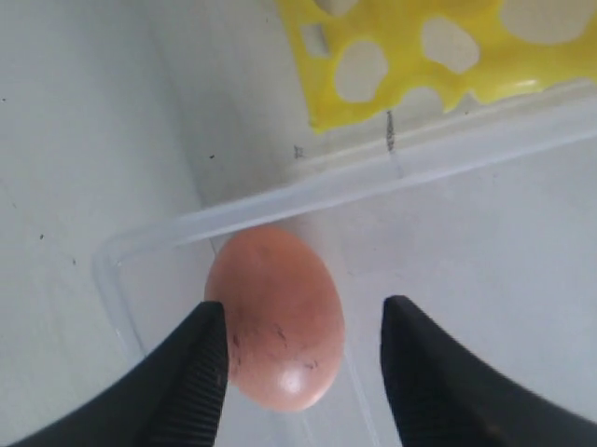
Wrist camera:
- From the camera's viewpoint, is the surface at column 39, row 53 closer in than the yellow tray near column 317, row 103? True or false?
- false
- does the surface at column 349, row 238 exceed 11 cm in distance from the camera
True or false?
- true
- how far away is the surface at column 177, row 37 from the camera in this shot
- Somewhere near 16 cm.
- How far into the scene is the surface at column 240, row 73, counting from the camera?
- Around 16 cm.
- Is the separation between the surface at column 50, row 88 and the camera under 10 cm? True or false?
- false
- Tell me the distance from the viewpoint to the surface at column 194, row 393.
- Estimated at 9 cm.
